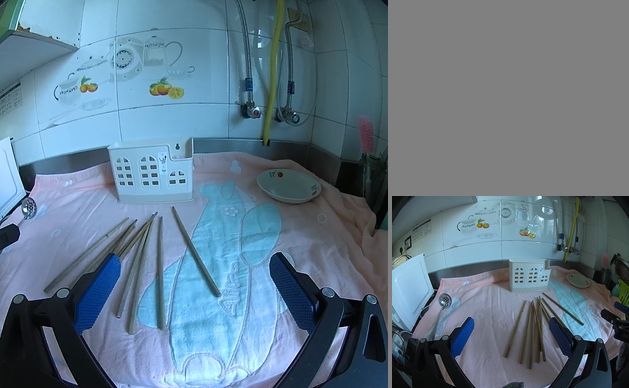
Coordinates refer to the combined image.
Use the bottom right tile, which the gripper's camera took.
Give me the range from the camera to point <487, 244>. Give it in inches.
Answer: 16.9 in
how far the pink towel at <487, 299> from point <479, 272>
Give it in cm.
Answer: 18.8 cm
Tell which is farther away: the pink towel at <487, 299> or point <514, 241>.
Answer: Point <514, 241>
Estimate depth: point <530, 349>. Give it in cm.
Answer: 20.4 cm
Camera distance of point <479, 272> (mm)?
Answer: 475 mm
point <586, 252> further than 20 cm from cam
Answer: Yes
